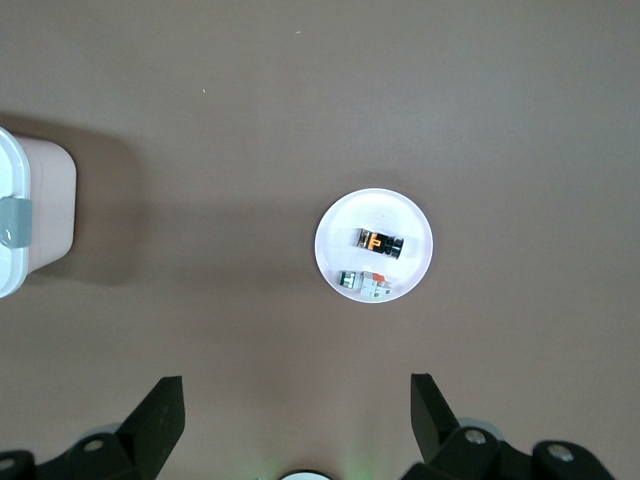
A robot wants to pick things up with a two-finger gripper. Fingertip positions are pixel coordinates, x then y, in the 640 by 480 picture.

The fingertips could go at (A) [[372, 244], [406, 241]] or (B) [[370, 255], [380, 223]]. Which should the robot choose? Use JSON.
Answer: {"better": "B", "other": "finger_hits_object"}

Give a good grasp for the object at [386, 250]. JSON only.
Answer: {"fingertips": [[375, 254], [383, 225]]}

